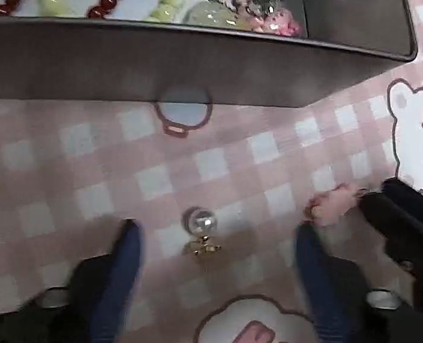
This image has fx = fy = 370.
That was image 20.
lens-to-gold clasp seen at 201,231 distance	0.143 m.
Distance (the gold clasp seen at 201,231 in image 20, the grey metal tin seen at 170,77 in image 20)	0.062 m.
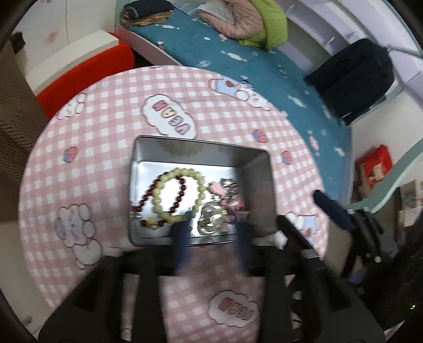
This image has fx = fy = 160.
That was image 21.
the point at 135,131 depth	0.195 m.
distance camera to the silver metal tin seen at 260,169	0.187 m.
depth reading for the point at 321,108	1.031 m.
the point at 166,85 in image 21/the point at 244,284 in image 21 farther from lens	The point at 166,85 in image 21.
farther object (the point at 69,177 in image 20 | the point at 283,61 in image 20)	The point at 69,177 in image 20.
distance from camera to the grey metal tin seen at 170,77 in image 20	0.112 m.
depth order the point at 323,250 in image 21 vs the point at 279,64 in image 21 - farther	The point at 279,64 in image 21.
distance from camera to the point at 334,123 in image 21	1.052 m.
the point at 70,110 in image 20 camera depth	0.131 m.
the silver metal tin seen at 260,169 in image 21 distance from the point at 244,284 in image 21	0.161 m.
